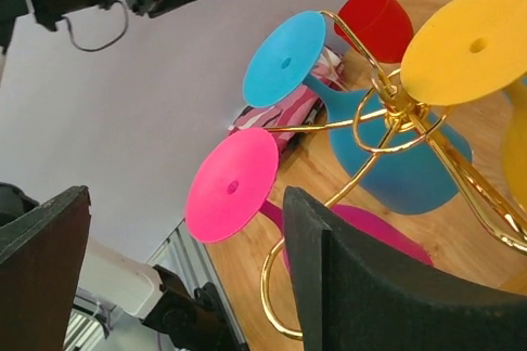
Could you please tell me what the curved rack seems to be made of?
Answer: Shiny gold-coloured metal
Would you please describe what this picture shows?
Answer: A robot's gripper is near a gold-coloured wire rack holding colourful wine-glass-shaped items in pink, blue, yellow and red, above a wooden surface.
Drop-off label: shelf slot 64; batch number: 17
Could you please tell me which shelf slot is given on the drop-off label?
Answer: The drop-off label gives shelf slot 64.
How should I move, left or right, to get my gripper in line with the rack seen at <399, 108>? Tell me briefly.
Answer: Looks like right.
